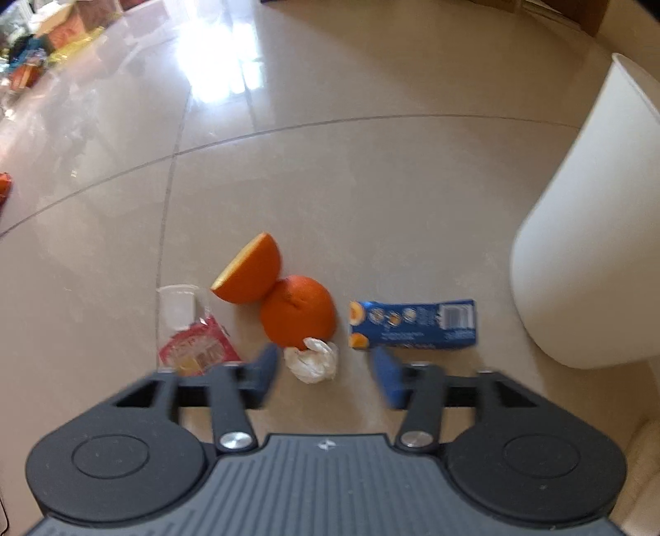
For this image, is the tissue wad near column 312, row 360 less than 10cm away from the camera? nope
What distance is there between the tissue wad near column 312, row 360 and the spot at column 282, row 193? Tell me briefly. I'd say 21.9cm.
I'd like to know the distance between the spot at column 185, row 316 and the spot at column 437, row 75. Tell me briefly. It's about 60.9cm.
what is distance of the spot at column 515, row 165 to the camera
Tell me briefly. The depth is 38.7cm.
